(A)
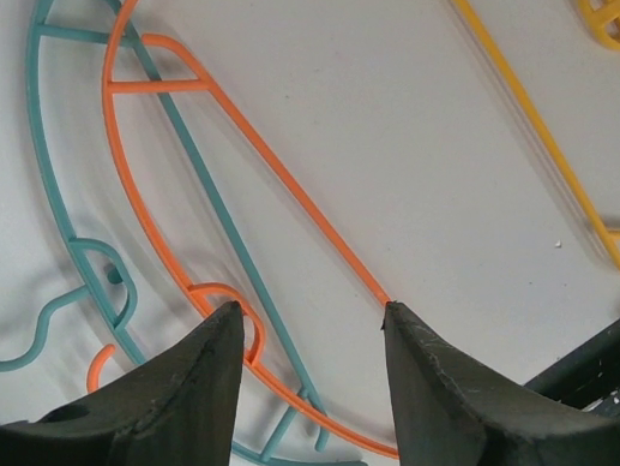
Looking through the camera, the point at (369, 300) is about 35cm away.
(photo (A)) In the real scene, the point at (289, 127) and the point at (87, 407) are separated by 28cm, point to point.
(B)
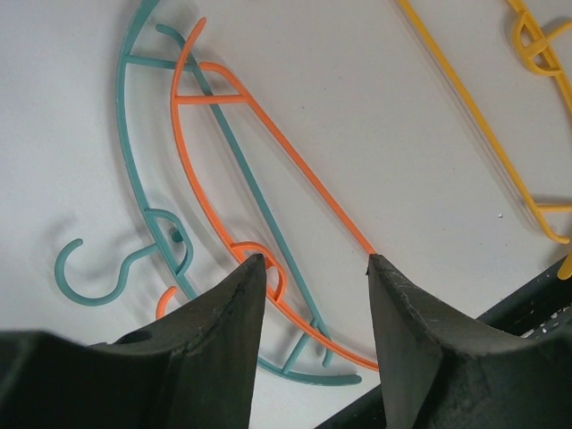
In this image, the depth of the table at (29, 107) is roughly 35cm.
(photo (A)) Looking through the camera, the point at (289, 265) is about 34cm away.
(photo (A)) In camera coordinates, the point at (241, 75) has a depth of 33cm.
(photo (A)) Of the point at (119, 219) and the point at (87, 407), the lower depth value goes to the point at (87, 407).
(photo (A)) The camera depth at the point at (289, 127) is 34cm.
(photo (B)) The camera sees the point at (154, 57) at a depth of 34cm.
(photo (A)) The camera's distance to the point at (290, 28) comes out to 33cm.
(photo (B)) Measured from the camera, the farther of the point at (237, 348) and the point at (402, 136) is the point at (402, 136).
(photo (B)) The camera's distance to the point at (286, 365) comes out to 35cm.
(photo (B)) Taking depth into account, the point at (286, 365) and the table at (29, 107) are 32cm apart.
